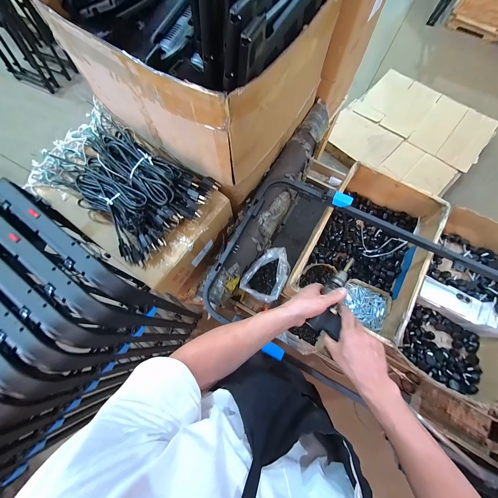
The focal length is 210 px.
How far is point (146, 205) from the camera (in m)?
0.545
